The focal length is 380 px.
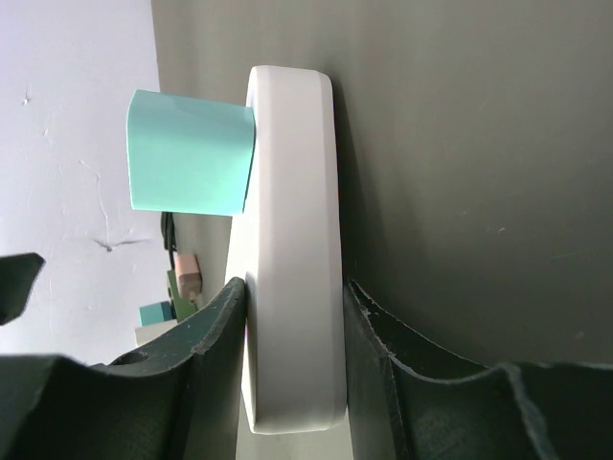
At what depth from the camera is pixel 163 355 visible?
2.94 inches

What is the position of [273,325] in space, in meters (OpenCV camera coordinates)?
(-0.010, 0.029, 0.119)

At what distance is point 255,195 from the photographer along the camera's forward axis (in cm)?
13.1

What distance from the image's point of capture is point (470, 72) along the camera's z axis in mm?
98

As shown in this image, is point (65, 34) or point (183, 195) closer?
point (183, 195)

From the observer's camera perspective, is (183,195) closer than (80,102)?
Yes

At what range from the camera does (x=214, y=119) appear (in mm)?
130

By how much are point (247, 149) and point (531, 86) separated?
0.09m

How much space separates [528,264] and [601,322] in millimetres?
19

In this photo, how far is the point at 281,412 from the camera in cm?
11.5

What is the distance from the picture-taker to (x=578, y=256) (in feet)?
0.26

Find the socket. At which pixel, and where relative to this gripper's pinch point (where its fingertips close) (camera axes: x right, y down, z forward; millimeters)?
(292, 181), offset (-1, -38, -19)

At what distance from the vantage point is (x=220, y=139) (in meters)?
0.13

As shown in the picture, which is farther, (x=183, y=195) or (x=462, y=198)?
(x=183, y=195)

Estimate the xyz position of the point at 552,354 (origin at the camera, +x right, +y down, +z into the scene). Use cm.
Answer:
(5.8, 2.9, 8.8)

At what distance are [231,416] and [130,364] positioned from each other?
41 millimetres

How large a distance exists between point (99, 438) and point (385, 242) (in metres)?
0.11

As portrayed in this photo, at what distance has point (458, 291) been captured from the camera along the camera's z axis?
0.363 ft
